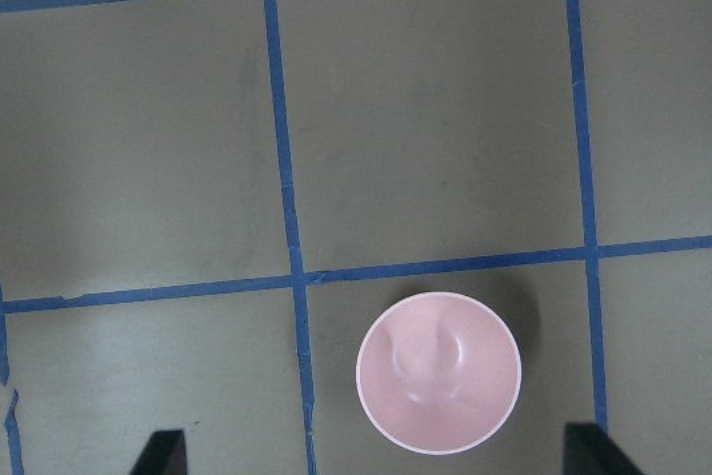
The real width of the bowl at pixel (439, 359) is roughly 12cm.
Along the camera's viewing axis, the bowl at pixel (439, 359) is 49cm out.
